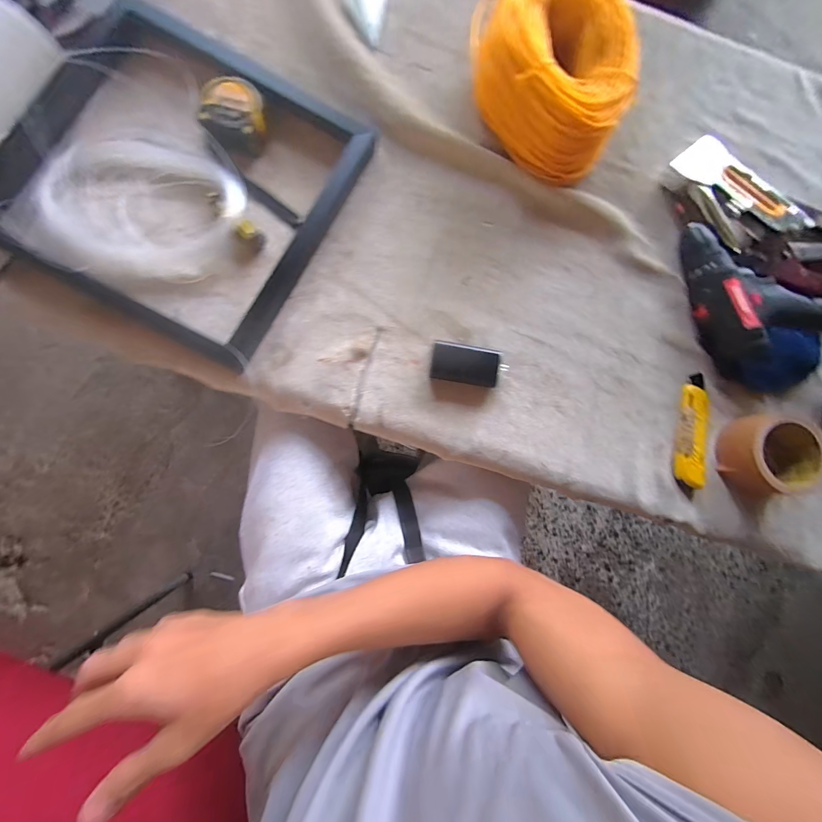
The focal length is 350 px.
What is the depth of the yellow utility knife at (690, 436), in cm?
44.5
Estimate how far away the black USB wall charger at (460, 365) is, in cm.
43.2
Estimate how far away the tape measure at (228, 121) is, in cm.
42.3
